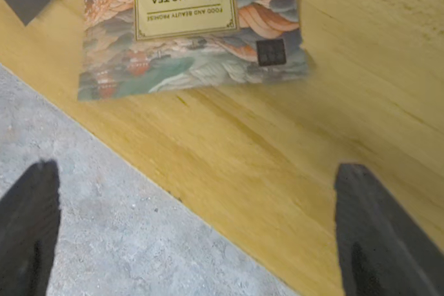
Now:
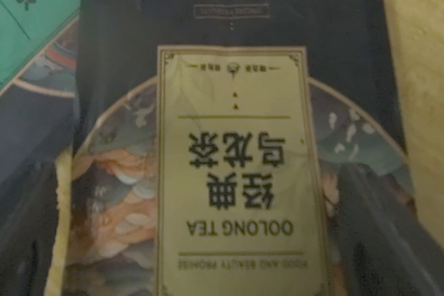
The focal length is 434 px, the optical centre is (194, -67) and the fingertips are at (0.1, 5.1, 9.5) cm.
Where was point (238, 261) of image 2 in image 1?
[181, 12]
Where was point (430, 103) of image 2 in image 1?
out of view
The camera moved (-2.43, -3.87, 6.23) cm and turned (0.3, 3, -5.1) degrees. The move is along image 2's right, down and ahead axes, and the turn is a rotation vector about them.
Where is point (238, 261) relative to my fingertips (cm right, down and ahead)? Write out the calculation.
Same point in image 1: (181, 12)
Lens distortion: small
Corrected for the turn = (181, 12) rotated by (-0.3, -3, 5.1) degrees = (151, 12)
Disparity in y = 12 - 261 = -249 px
Pixels from centre = 12 - (-67) = 79 px
Depth = (focal length × move down - pixels from centre × move ahead) / disparity = (434 × (-3.87) - 79 × 6.23) / (-249) = (-1679.58 - 492.17) / (-249) = -2171.75 / (-249) = 8.7 cm
Right of the camera ≈ 0.9 cm
Down from the camera ≈ 6.1 cm
From the fingertips = (right, down, depth) - fingertips = (0.9, 6.1, 8.7) - (0.1, 5.1, 9.5) = (0.8, 1.0, -0.8) cm
Would closing now pinch that exact spot? yes
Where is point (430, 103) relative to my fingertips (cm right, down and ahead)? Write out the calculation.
Same point in image 1: out of view, so can't triangulate
Estimated depth ≈ 10.6 cm
Right of the camera ≈ 5.8 cm
Down from the camera ≈ 3.9 cm
From the fingertips = (right, down, depth) - fingertips = (5.8, 3.9, 10.6) - (0.1, 5.1, 9.5) = (5.7, -1.2, 1.1) cm
Would closing now pinch that exact spot? no
